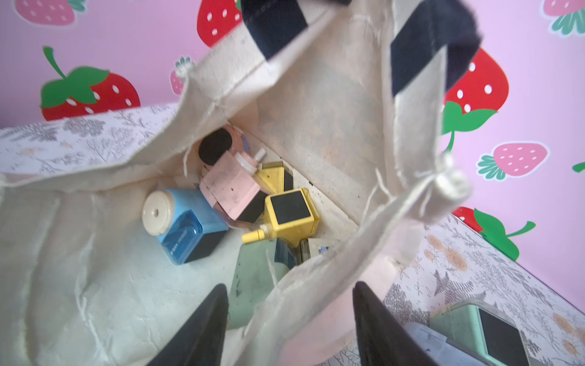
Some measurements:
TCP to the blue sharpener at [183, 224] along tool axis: 12.0 centimeters
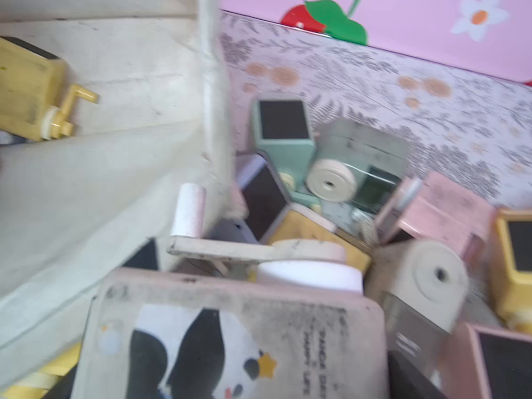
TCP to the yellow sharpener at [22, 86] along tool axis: 24.7 centimeters
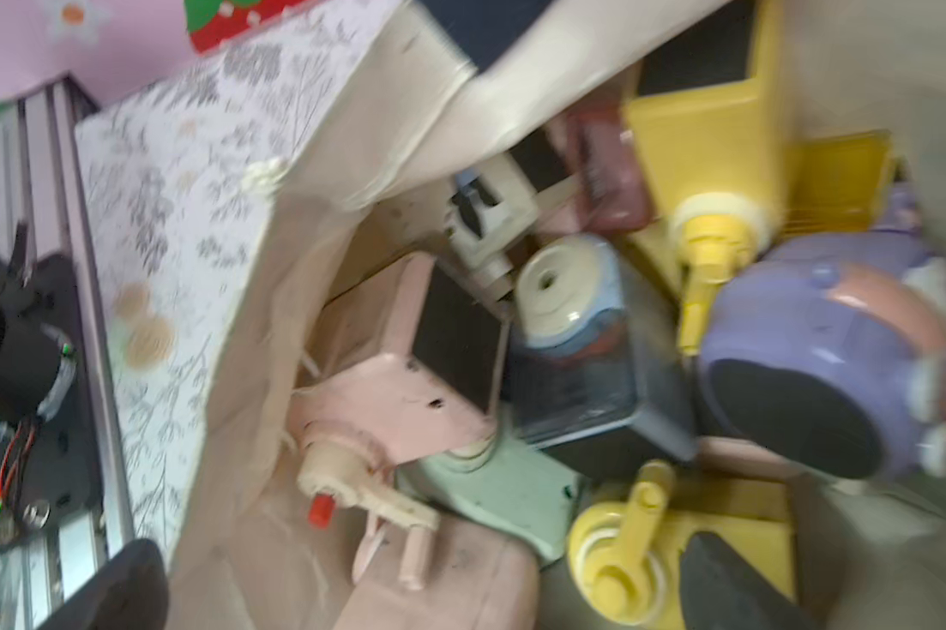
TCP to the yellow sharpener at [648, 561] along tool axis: 8.7 centimeters
